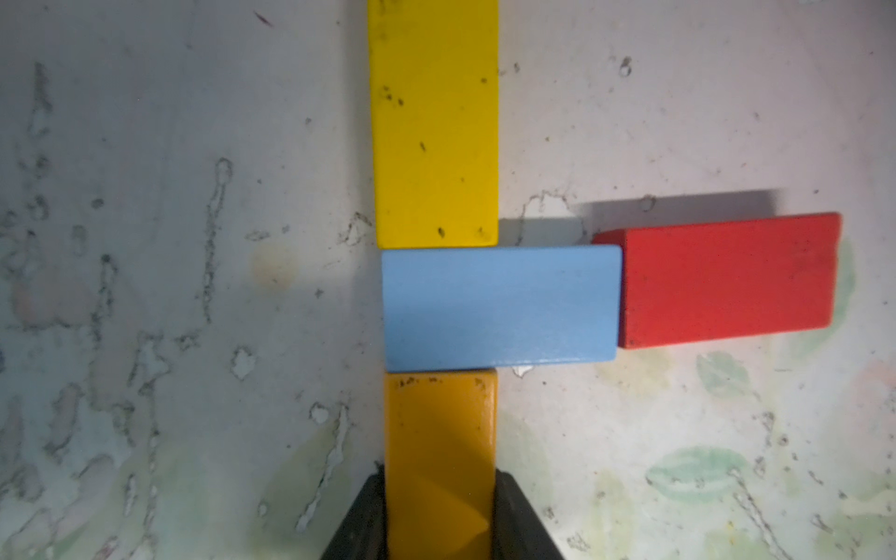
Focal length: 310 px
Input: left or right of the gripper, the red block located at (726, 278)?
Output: right
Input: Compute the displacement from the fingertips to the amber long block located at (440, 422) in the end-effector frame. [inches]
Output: 0.0 in left, 1.1 in up and 0.3 in back
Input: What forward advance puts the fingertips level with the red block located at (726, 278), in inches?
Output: 0.4 in
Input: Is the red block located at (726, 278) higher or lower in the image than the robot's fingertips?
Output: higher
